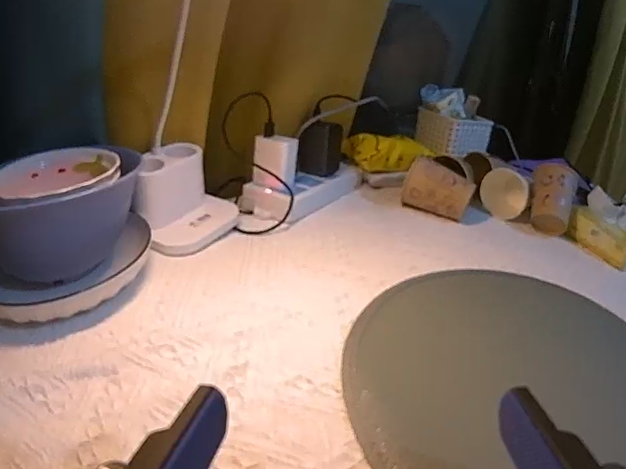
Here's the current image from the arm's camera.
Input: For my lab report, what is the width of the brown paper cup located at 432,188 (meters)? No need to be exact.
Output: The width of the brown paper cup located at 432,188 is 0.09 meters.
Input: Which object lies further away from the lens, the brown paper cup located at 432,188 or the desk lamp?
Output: Seen from the camera, of the brown paper cup located at 432,188 and the desk lamp the further one is the brown paper cup.
